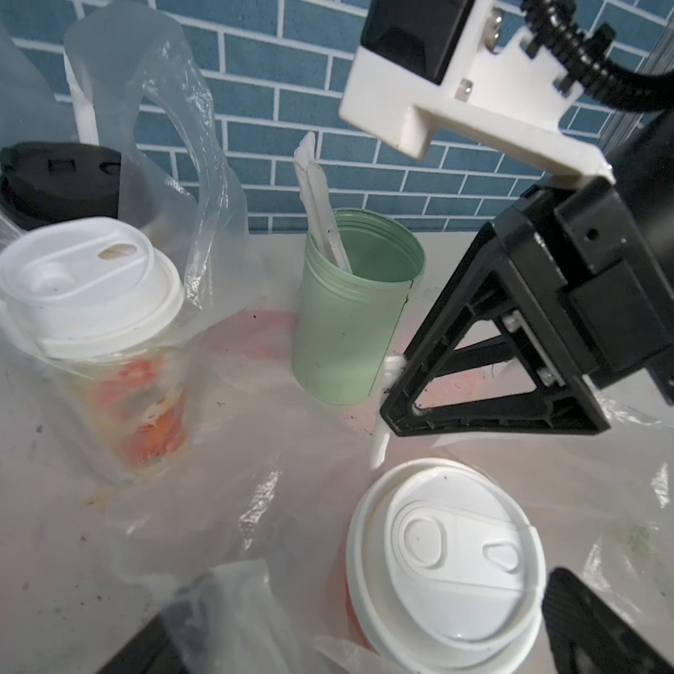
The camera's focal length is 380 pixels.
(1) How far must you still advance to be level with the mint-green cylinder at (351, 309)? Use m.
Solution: 0.243 m or so.
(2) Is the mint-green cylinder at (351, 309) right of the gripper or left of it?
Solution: Easy: left.
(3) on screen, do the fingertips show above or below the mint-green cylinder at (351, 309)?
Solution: In the 2D image, the fingertips are below the mint-green cylinder at (351, 309).
